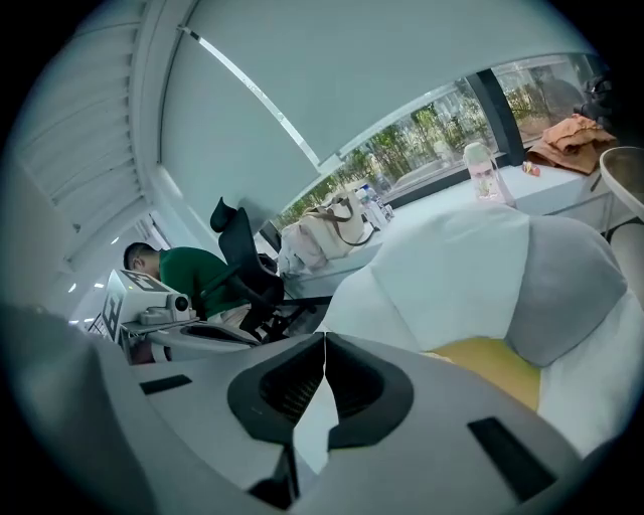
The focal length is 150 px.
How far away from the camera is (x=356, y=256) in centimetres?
69.9

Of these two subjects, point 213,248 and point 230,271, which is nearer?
point 230,271

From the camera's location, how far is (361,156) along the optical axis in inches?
35.28

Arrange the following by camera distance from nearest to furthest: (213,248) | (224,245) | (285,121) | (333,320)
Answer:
1. (333,320)
2. (285,121)
3. (224,245)
4. (213,248)

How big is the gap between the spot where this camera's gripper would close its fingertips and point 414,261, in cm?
40.7

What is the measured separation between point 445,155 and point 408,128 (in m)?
0.284

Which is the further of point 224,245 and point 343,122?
point 224,245

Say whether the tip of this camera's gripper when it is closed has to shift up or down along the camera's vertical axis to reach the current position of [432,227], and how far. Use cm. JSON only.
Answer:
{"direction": "up", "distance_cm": 14.6}

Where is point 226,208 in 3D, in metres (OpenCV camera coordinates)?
(-0.709, -0.367, 0.957)

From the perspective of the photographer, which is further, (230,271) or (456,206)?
(230,271)

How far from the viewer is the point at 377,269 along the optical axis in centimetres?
49.6

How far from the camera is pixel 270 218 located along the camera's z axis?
1.074 meters

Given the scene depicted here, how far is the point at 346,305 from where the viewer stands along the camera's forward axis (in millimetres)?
498

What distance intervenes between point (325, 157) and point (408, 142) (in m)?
0.577

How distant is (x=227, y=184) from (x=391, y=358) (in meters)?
1.413

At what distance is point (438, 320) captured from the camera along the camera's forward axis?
1.156 feet

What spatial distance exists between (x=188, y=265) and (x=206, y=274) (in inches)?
4.06

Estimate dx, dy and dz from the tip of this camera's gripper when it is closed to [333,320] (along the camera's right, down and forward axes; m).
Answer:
(0.037, 0.159, 0.399)

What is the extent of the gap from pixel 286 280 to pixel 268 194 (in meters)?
0.626

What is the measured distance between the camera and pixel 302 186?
79.8 cm

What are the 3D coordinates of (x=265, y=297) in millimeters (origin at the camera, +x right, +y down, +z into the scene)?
(-358, 226, 859)

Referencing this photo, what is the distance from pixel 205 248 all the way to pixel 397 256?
2.154 m

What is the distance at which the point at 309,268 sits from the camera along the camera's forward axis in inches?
32.09

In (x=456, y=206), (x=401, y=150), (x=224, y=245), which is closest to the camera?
(x=456, y=206)

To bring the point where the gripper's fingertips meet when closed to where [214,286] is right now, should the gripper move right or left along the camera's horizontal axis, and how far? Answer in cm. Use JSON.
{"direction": "left", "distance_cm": 47.8}

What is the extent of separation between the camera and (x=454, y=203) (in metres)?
0.460

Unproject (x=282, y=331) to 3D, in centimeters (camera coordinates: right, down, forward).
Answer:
(-32.4, 54.6, 106.5)
